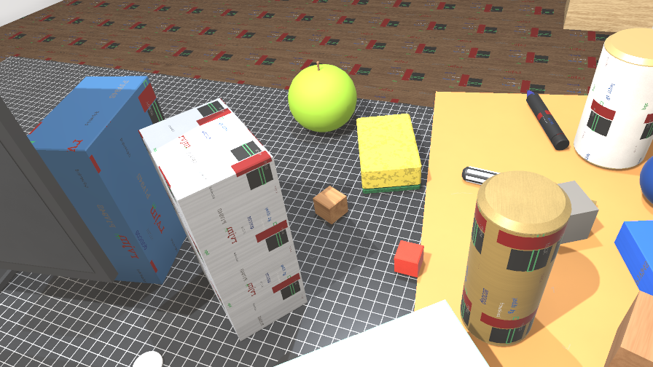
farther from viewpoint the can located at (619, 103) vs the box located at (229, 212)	the can
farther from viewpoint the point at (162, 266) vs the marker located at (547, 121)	the marker located at (547, 121)
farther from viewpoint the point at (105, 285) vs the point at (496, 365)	the point at (105, 285)
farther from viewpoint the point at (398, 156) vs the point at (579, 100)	the point at (579, 100)
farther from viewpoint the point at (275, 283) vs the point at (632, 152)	the point at (632, 152)
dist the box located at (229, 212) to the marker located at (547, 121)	386 mm
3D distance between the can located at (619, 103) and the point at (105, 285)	497 mm
